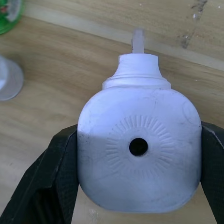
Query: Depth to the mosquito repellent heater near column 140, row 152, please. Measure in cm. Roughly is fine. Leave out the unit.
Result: 9
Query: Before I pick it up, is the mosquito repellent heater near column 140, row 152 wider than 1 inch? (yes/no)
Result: Yes.
